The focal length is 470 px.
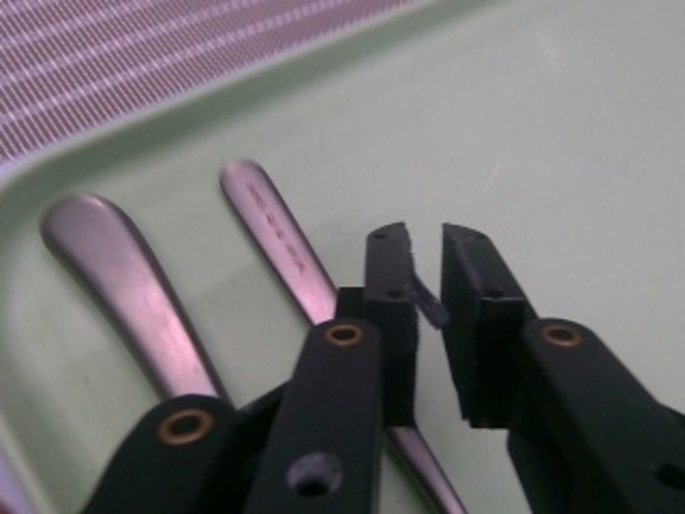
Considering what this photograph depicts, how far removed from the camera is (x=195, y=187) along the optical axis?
0.132 metres

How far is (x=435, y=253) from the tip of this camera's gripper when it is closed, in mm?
25

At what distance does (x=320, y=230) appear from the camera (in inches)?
5.19

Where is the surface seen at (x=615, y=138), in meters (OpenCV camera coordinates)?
(0.101, -0.044, 0.164)

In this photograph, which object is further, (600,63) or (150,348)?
(600,63)

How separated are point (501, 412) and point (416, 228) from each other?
6.8cm

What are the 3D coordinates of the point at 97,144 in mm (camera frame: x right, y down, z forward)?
(-62, -29, 122)

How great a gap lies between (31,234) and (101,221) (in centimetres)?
1.8

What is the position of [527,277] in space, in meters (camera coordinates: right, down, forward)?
(0.056, 0.006, 0.136)

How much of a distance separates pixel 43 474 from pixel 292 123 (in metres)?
0.107

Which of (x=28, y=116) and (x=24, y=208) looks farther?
(x=28, y=116)

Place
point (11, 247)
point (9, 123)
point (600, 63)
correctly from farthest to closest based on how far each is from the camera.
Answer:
1. point (600, 63)
2. point (9, 123)
3. point (11, 247)

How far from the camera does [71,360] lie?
10.9 cm

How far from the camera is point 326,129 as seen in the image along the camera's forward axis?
0.146m

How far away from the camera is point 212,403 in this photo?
0.062 metres

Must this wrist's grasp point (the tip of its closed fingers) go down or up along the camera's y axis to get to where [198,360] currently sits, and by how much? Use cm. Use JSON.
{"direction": "down", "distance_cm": 2.1}

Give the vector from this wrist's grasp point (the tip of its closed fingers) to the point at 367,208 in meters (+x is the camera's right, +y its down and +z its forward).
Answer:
(-0.011, -0.016, 0.026)

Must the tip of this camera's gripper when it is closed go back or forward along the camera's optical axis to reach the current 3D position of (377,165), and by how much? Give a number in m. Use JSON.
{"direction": "forward", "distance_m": 0.033}

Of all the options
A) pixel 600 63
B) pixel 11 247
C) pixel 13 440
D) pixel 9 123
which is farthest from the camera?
pixel 600 63

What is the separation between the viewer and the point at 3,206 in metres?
0.112

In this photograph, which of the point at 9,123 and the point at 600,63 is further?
the point at 600,63

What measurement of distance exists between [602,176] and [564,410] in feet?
0.417

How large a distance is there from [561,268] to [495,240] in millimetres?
23

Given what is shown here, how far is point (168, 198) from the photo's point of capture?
5.09 inches

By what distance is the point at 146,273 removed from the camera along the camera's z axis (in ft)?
0.368

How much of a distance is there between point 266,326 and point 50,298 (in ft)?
0.164

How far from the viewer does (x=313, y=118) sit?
0.147 meters
